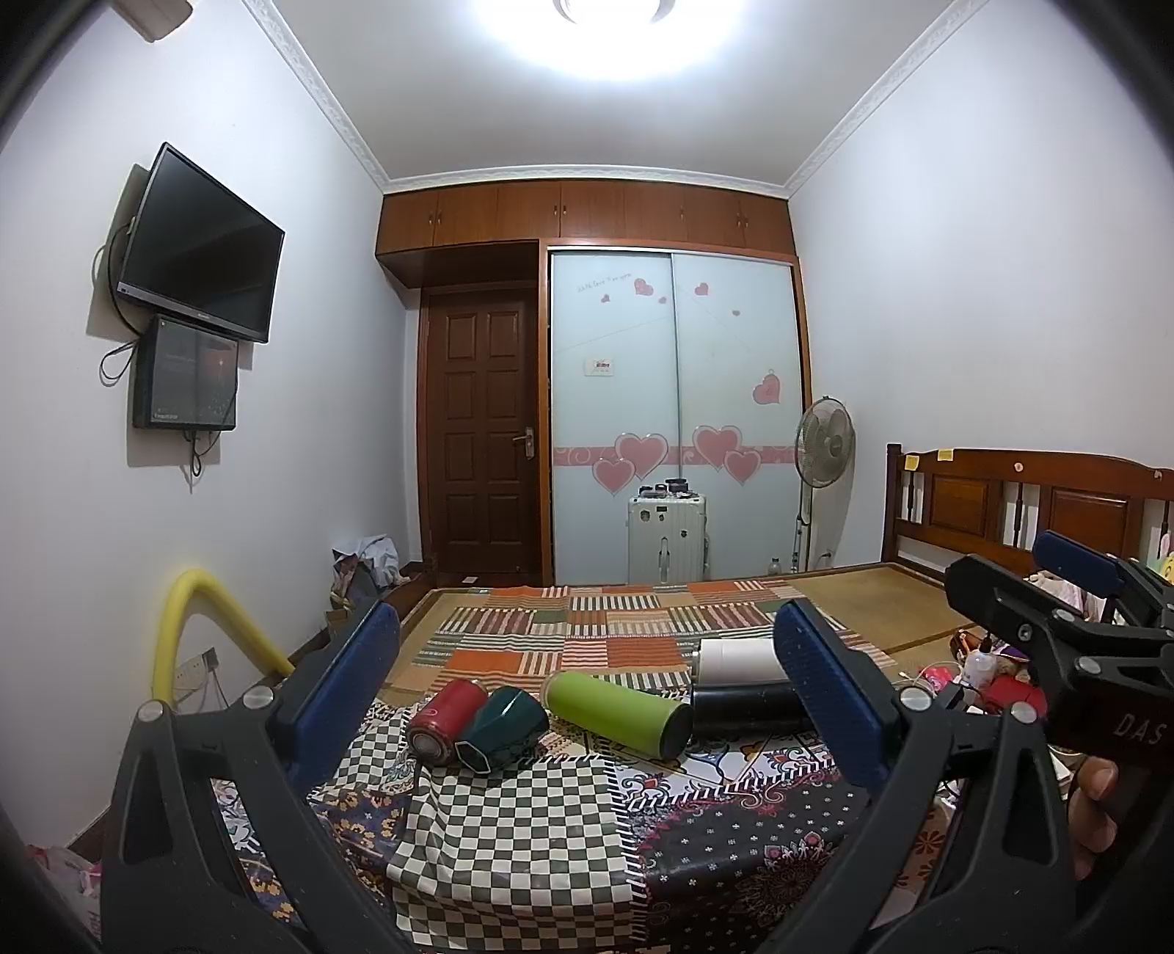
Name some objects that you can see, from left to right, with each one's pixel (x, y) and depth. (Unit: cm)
- brown wooden door: [407, 219], 225.6 cm
- red cup: [431, 734], 37.4 cm
- brown wooden door: [466, 214], 227.1 cm
- brown wooden door: [480, 475], 298.8 cm
- dark green cup: [508, 726], 39.0 cm
- brown wooden door: [526, 209], 228.5 cm
- brown wooden door: [590, 208], 230.0 cm
- brown wooden door: [652, 210], 231.5 cm
- green cylindrical tumbler: [658, 727], 38.3 cm
- white suitcase: [667, 536], 204.3 cm
- brown wooden door: [713, 216], 233.3 cm
- brown wooden door: [766, 222], 234.9 cm
- standing electric fan: [824, 442], 189.4 cm

